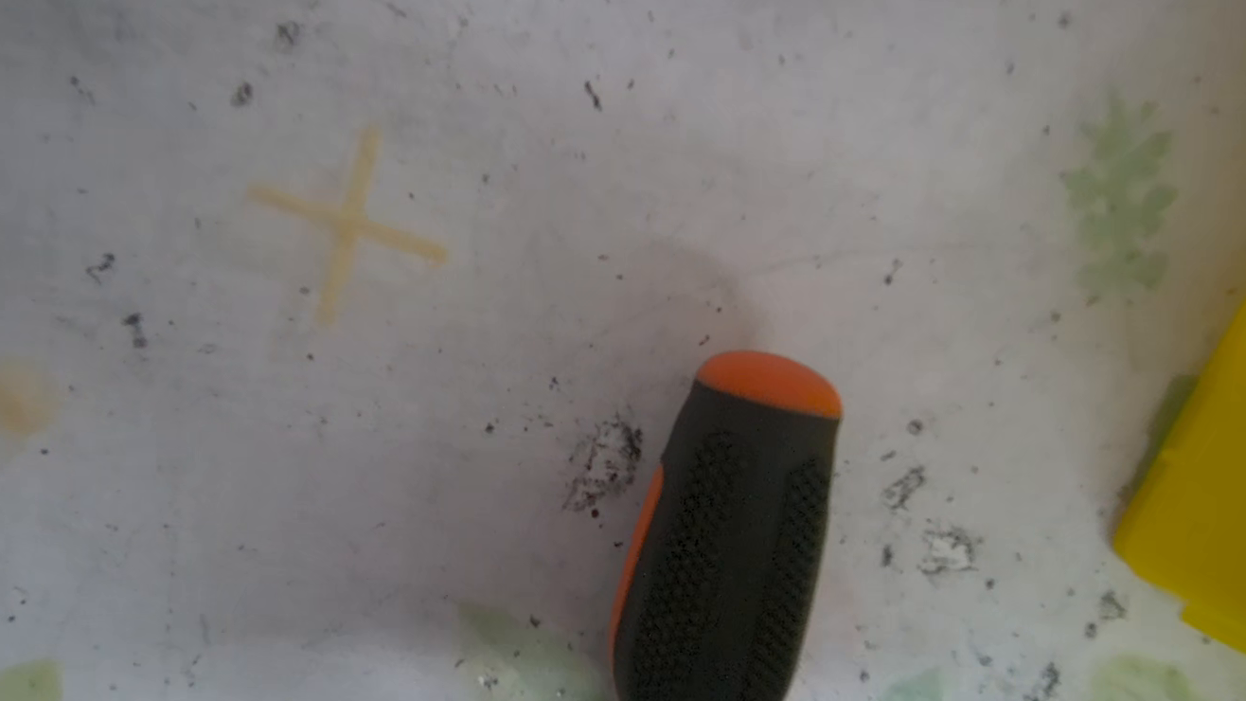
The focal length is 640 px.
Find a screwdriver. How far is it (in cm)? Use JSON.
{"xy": [716, 605], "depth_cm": 9.5}
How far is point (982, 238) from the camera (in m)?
0.117
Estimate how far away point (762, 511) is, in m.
0.093
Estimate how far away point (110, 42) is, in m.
0.103
